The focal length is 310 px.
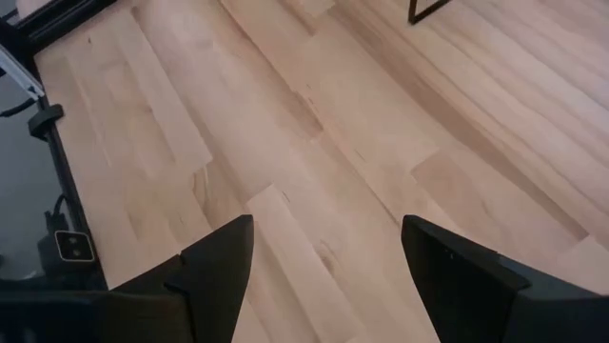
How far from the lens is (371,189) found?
35.7cm

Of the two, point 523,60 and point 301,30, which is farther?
point 301,30

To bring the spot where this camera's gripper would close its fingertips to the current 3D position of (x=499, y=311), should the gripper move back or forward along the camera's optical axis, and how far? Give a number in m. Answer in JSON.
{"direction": "back", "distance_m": 0.047}

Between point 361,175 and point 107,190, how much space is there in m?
0.351

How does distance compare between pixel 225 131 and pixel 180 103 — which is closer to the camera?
pixel 225 131

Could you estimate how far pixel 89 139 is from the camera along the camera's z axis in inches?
18.51

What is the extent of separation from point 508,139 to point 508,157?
2.2 centimetres

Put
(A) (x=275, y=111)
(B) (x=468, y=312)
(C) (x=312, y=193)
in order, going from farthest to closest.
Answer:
1. (A) (x=275, y=111)
2. (C) (x=312, y=193)
3. (B) (x=468, y=312)

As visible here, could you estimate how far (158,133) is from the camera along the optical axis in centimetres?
44.6

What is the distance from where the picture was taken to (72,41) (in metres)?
0.558

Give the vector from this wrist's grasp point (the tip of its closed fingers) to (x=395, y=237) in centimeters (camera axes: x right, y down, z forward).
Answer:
(9.0, 5.1, 22.4)

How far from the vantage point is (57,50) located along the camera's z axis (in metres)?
0.559

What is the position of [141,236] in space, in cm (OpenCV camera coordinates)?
(-20.8, 8.2, 39.6)

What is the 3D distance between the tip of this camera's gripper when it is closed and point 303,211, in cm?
25.6

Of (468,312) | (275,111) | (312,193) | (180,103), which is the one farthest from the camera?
(180,103)

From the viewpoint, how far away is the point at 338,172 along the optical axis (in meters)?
0.371

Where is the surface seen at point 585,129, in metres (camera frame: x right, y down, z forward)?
(0.307, -0.048, 0.332)

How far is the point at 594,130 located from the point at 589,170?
0.156 ft

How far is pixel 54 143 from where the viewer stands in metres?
0.483

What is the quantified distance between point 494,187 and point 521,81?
0.139 metres

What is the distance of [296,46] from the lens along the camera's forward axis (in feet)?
1.475

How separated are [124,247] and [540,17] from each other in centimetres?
60.5

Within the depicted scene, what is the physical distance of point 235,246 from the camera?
8.4cm

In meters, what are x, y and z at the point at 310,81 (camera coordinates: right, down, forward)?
(0.011, -0.126, 0.424)

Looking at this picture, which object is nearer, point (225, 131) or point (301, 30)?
point (225, 131)

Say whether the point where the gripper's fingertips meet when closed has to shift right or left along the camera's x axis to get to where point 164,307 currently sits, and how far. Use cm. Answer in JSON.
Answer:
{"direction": "left", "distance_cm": 3.3}

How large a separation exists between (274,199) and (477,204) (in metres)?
0.226
